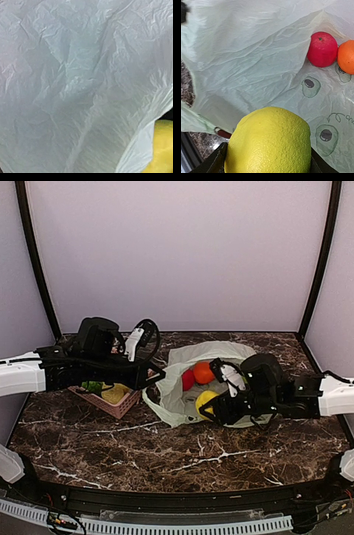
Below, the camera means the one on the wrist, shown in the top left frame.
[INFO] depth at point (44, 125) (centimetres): 18.4
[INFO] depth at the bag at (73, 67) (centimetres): 19.0
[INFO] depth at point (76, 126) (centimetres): 17.2
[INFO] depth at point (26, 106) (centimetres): 19.0
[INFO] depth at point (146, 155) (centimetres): 10.8
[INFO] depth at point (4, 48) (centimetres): 20.0
